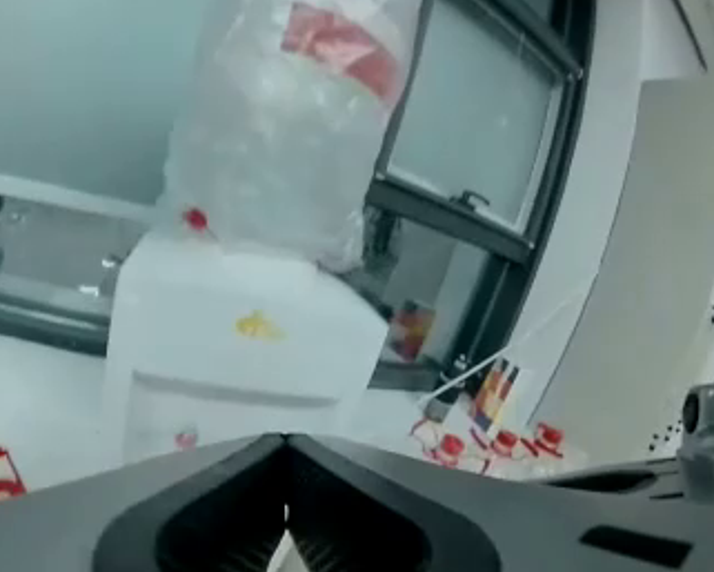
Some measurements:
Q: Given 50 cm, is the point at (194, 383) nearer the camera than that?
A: yes
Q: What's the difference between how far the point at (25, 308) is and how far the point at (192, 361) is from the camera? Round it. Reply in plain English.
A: Roughly 36 cm farther from the camera.
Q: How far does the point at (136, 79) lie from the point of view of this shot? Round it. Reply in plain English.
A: The point at (136, 79) sits about 62 cm away.
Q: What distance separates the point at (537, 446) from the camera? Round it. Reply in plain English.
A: Roughly 99 cm.
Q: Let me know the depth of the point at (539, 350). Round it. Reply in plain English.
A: It's 129 cm away.
